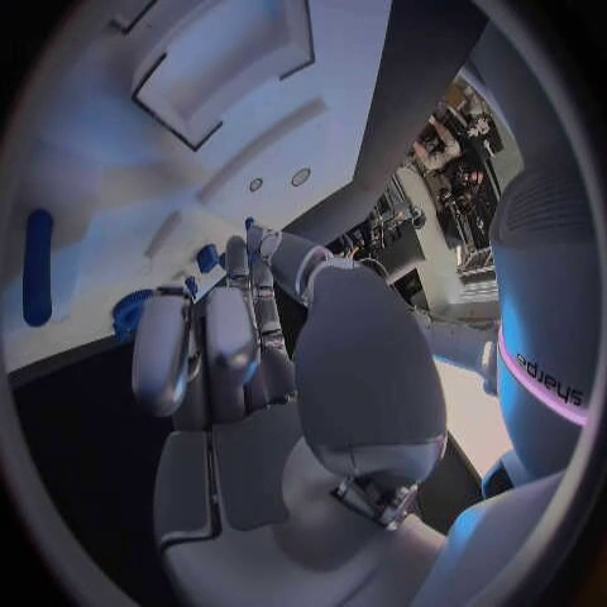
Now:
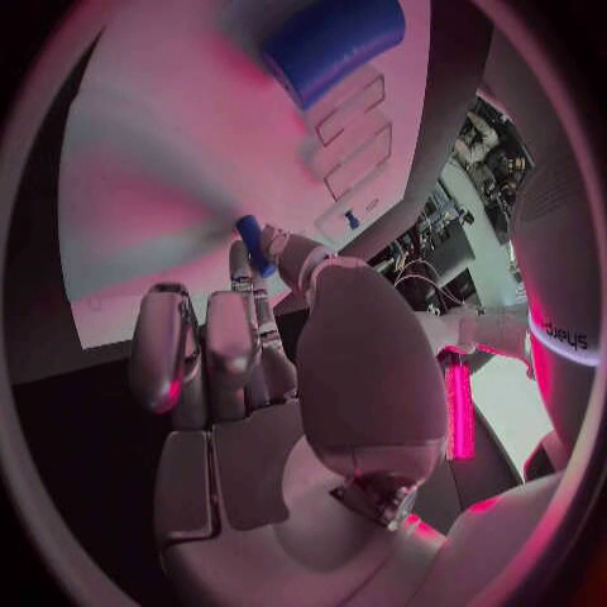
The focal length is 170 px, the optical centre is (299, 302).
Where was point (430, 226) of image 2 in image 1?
[382, 224]
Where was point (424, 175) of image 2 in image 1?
[383, 156]
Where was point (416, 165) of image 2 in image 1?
[374, 135]
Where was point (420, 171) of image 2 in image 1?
[378, 148]
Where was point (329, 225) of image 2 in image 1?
[228, 207]
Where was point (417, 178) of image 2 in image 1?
[374, 159]
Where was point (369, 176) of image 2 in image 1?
[290, 124]
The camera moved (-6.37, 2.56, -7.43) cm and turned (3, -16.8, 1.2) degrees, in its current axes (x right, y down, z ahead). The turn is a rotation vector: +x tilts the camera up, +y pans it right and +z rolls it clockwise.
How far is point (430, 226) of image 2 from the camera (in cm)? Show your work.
In image 1: (382, 224)
Lens distortion: too large to triangulate
Depth ≈ 123.4 cm
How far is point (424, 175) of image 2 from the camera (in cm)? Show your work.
In image 1: (383, 156)
Lens distortion: too large to triangulate
Depth ≈ 25.2 cm
